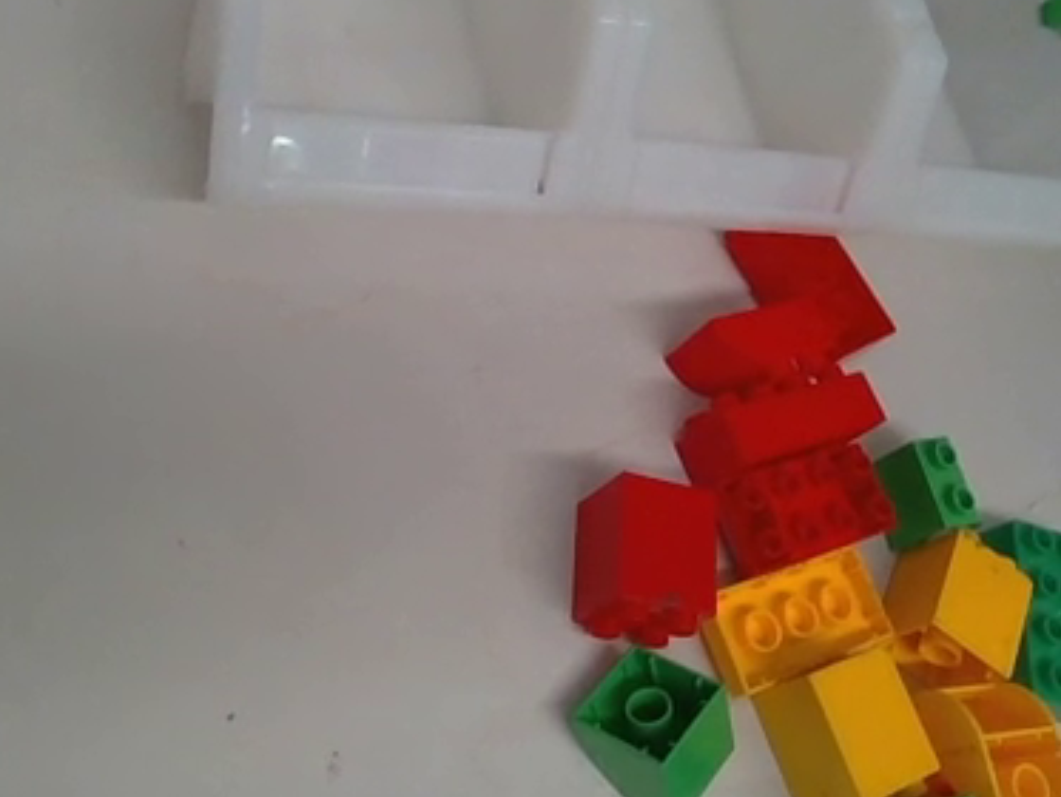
Input: How wide should I open the fingers to get around the red lego at (x=647, y=533)?
(A) 7 centimetres
(B) 4 centimetres
Output: B
Input: Let's figure out how wide the green lego at (x=652, y=727) is.
(A) 4 centimetres
(B) 7 centimetres
(C) 2 centimetres
Output: A
Input: Report the point-to-point distance between the green brick at (x=925, y=485) and the green lego at (x=652, y=727).
(A) 9 centimetres
(B) 14 centimetres
(C) 6 centimetres
Output: B
